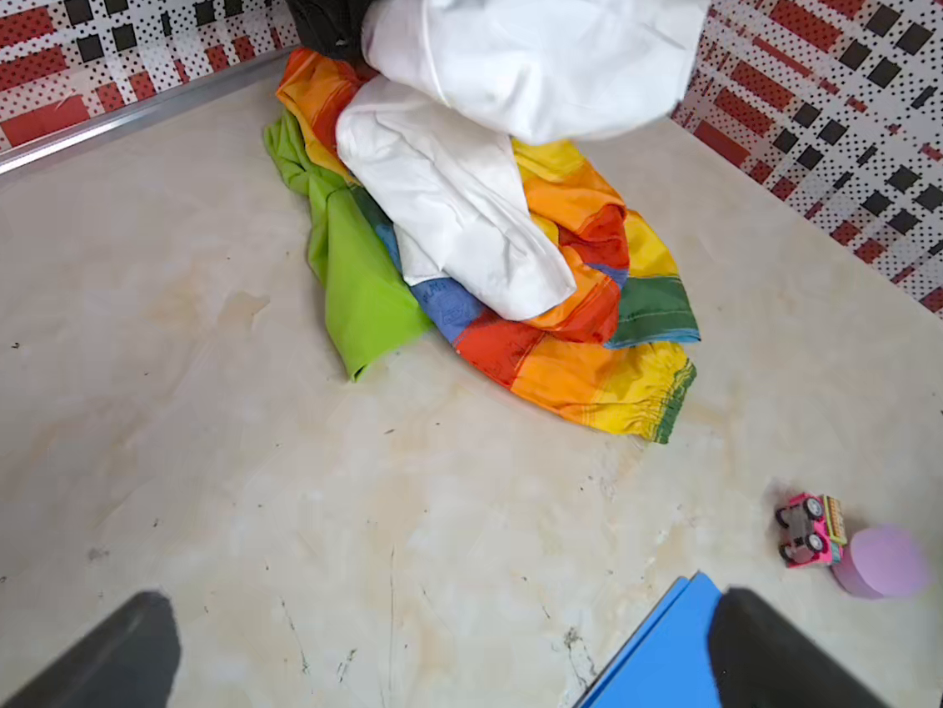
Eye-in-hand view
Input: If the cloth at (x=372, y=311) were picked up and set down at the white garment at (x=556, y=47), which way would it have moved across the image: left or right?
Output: Right.
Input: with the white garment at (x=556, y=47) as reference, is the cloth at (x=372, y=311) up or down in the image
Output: Down.
